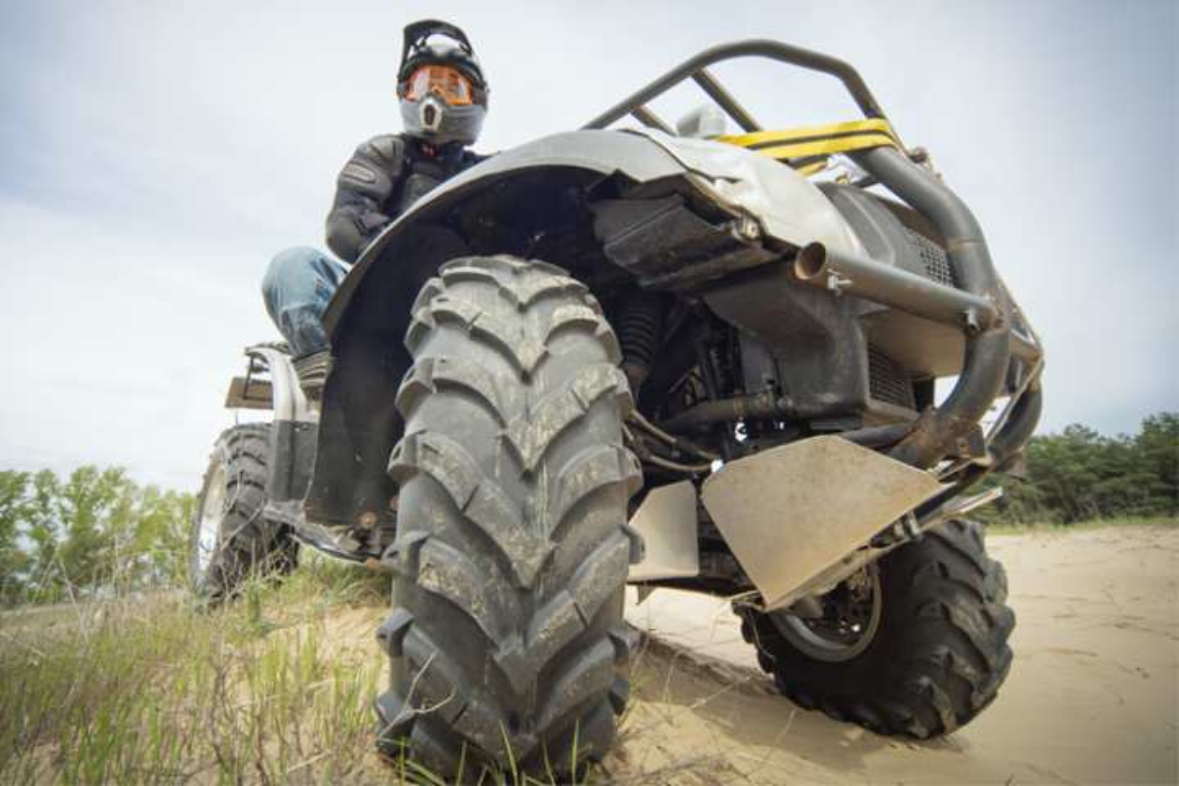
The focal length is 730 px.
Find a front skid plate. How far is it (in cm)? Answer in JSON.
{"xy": [808, 508], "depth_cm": 103.5}
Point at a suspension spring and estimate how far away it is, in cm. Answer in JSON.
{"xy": [639, 334], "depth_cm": 132.9}
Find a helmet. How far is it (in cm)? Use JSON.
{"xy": [441, 84], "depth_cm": 203.5}
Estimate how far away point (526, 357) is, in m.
0.869
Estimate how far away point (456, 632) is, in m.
0.771
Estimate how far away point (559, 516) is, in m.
0.793
